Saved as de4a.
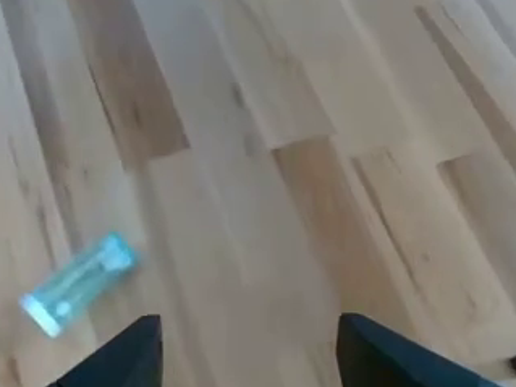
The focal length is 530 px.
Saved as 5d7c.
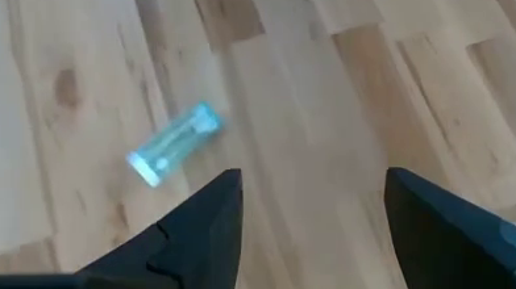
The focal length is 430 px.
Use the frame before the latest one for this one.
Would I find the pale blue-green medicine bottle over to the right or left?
Left.
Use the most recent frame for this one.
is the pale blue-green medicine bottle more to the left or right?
Left.
